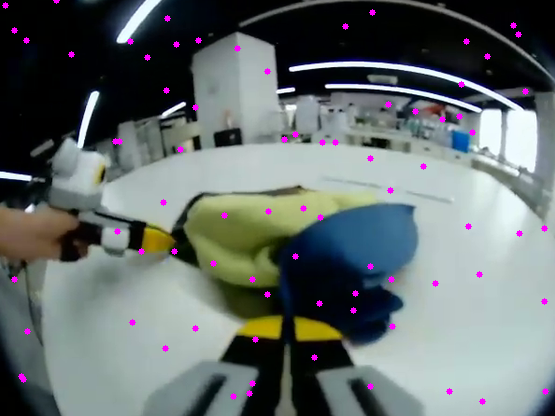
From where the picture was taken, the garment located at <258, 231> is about 12.1 centimeters away.
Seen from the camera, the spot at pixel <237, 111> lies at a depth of 252.2 centimeters.
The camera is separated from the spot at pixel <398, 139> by 189.7 centimeters.
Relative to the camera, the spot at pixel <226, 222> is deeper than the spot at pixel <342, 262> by 2.6 centimeters.
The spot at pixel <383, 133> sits 212.6 centimeters from the camera.
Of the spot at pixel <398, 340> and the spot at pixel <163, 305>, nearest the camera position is the spot at pixel <398, 340>.
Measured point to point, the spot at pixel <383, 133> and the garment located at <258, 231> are 261.3 centimeters apart.
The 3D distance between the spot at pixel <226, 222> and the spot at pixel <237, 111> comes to 282.6 centimeters.
